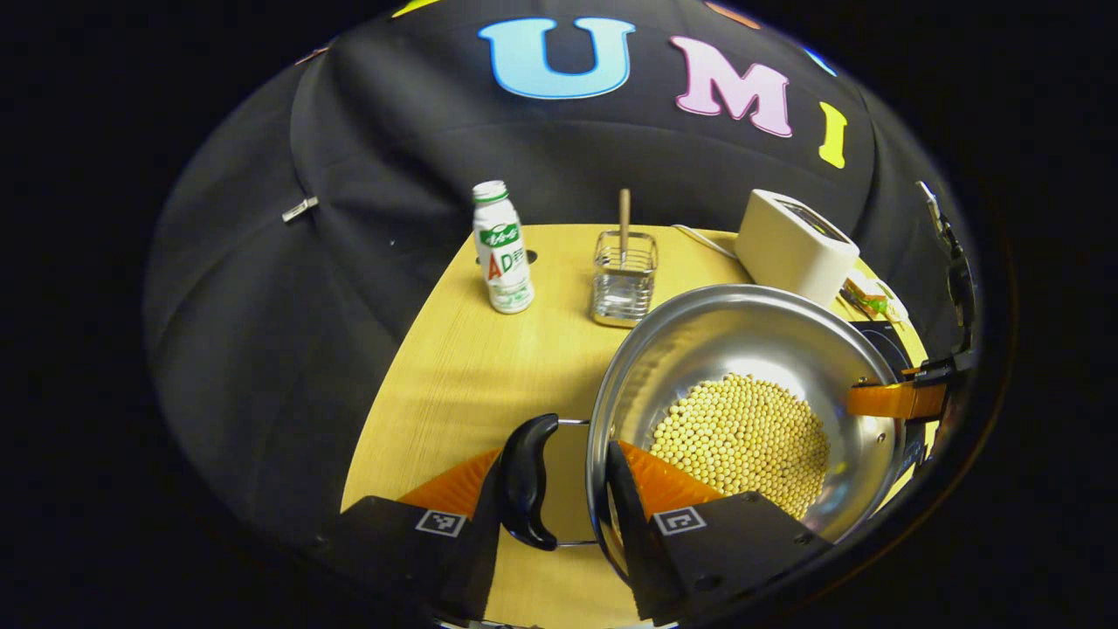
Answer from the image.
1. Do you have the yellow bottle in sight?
no
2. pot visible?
yes
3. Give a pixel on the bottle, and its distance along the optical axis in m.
(502, 249), 0.324 m
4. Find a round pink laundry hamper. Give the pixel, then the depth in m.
can't see any round pink laundry hamper
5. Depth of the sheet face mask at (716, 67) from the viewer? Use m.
not in this picture
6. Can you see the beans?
yes
